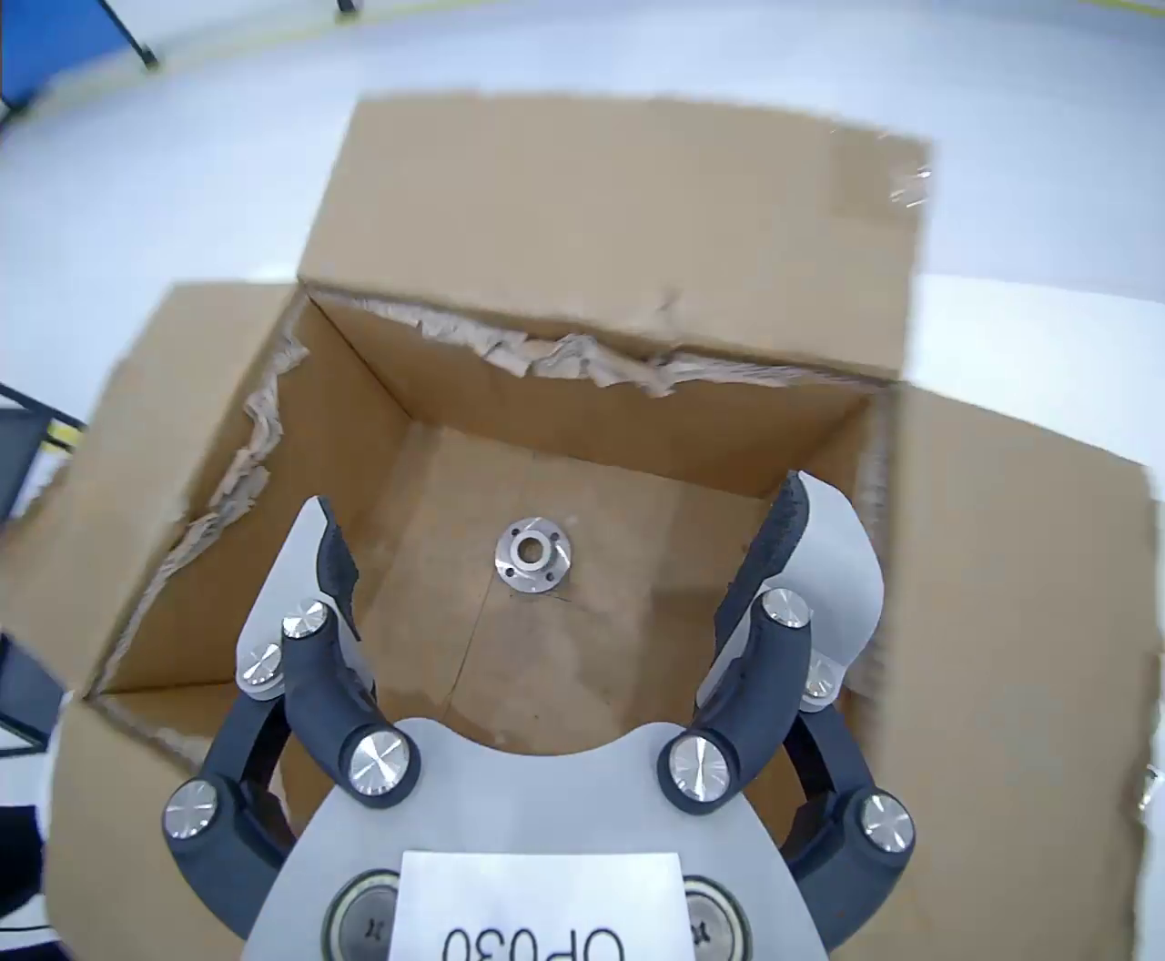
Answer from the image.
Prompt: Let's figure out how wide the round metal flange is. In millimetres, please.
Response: 56

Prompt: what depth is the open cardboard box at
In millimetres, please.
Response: 204

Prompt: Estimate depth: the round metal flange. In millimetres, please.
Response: 322

